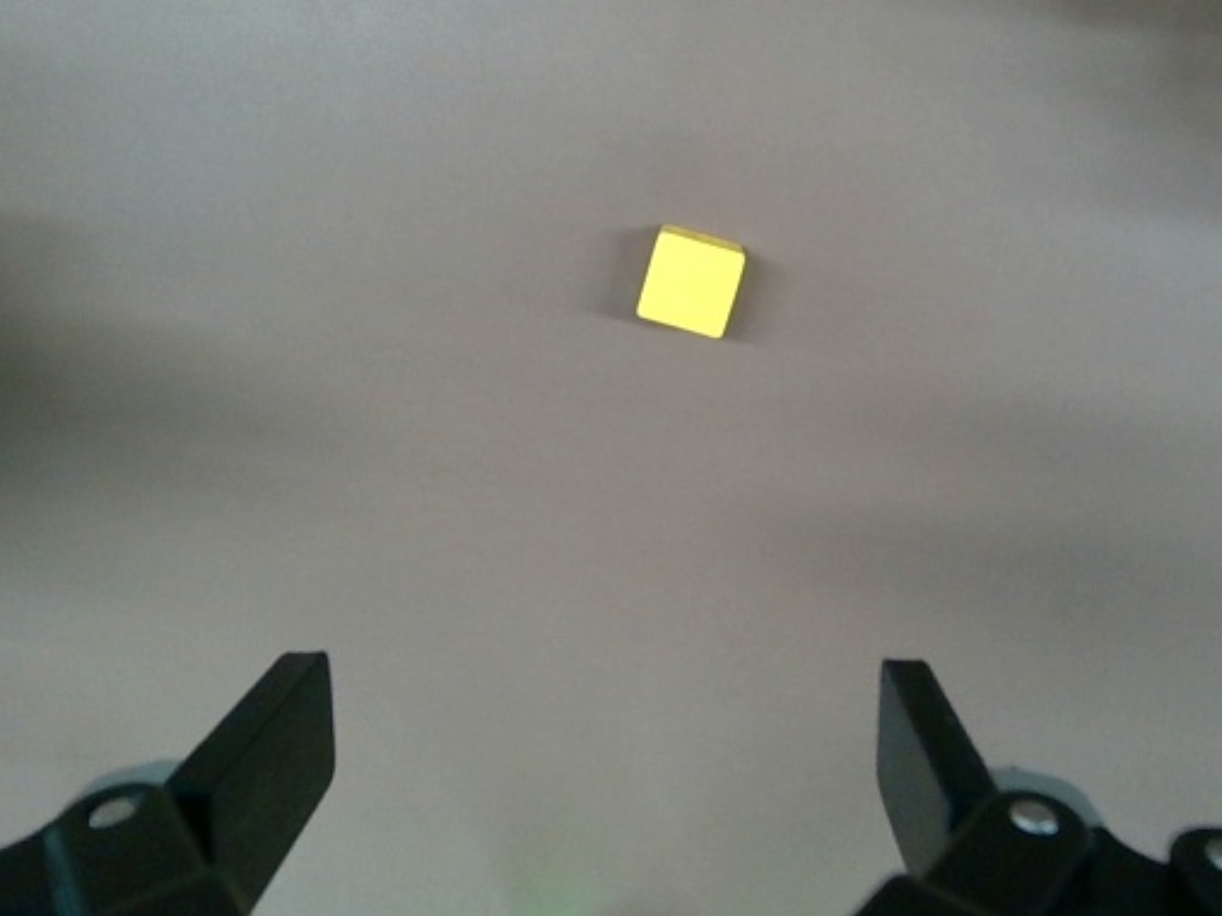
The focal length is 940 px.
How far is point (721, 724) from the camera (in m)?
0.62
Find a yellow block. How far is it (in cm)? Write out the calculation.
Location: (695, 268)
Opposite edges: (679, 326), (705, 236)
Size in pixels = √((705 − 679)² + (326 − 236)²) = 94 px
Actual size ≈ 5.2 cm
Distance from the camera = focal length × actual size ÷ size in pixels = 940 × 5.2 ÷ 94 = 52.0 cm
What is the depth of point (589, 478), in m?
0.59
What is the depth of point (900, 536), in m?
0.59
